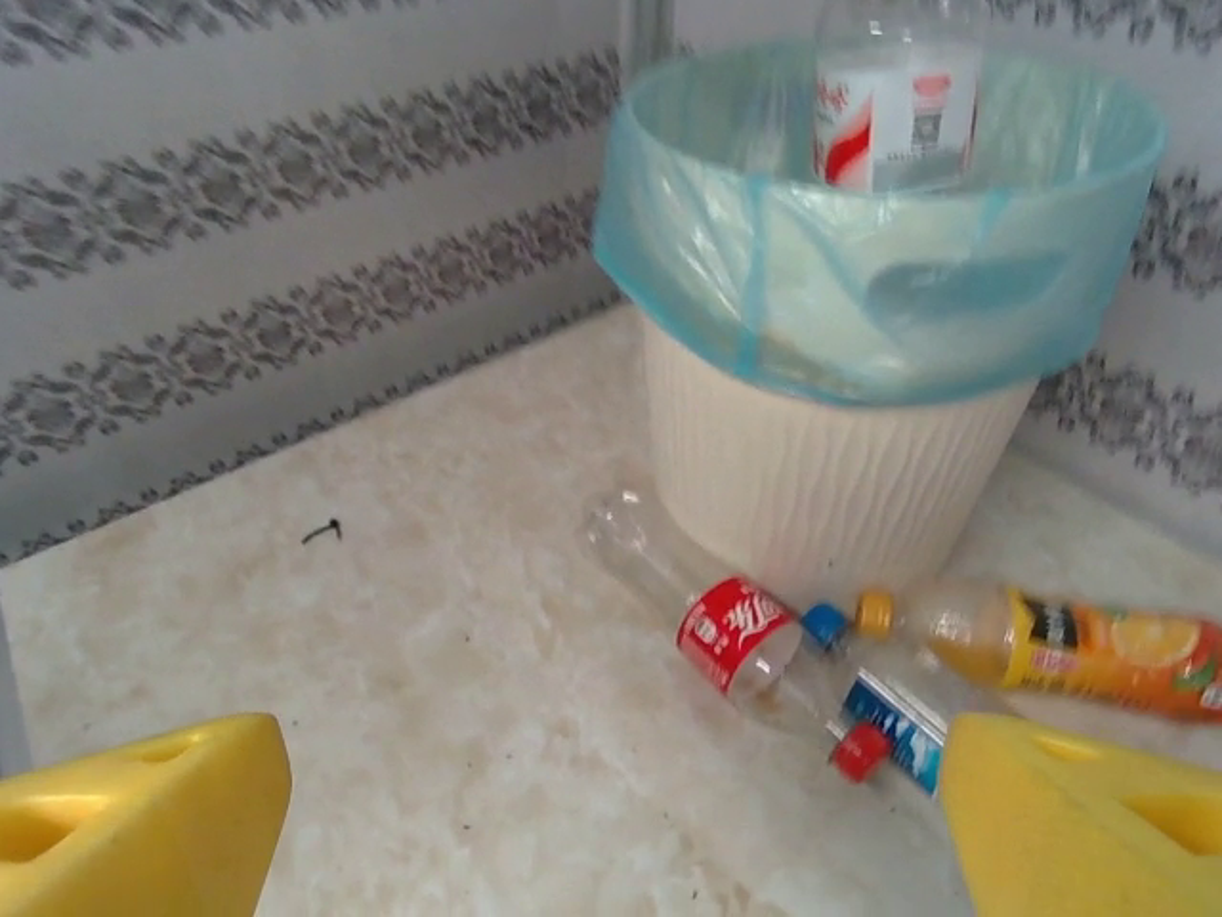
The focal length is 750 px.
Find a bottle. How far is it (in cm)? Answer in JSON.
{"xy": [1007, 639], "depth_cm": 42.7}
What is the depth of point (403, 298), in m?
0.73
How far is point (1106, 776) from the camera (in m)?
0.07
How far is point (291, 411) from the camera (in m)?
0.71
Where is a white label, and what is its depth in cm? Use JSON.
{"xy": [892, 123], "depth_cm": 30.1}
